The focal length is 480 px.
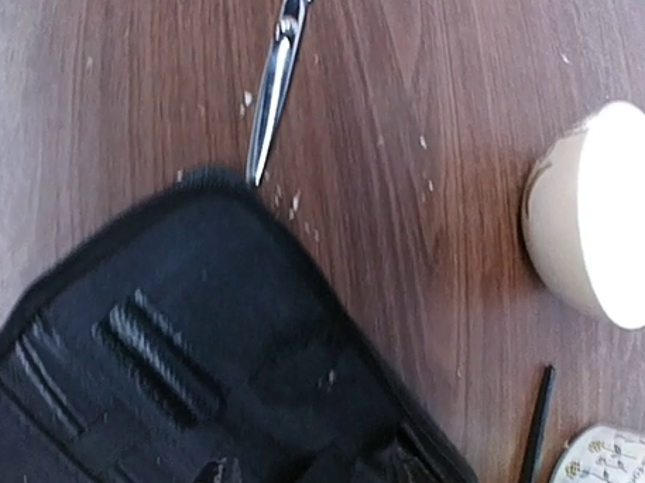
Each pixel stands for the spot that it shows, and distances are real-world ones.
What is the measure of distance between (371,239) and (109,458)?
0.483 feet

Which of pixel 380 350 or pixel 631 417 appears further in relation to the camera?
pixel 631 417

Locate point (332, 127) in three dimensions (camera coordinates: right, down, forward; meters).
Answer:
(0.005, -0.051, 0.212)

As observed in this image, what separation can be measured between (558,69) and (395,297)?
197mm

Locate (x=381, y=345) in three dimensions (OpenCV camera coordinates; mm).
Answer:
(28, 49, 221)

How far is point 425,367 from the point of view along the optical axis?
231mm

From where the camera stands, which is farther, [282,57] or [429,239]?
[429,239]

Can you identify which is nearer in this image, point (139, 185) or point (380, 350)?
point (139, 185)

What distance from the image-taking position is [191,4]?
0.608 ft

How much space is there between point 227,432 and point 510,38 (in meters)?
0.27

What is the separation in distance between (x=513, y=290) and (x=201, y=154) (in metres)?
0.18

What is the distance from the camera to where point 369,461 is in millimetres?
203

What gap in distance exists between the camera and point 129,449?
16.4 cm

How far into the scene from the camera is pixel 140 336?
0.17m

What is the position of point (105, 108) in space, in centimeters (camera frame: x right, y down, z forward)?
(-8.6, -5.2, 17.1)

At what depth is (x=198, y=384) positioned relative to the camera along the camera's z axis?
17.5 cm

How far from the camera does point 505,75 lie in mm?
260

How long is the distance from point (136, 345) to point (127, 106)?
0.09m

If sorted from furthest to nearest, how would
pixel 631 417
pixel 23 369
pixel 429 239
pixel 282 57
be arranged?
1. pixel 631 417
2. pixel 429 239
3. pixel 282 57
4. pixel 23 369

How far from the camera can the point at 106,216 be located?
0.563ft

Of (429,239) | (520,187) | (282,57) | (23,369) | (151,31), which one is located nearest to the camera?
(23,369)

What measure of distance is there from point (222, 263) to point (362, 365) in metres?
0.07

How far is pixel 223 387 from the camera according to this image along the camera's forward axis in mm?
179
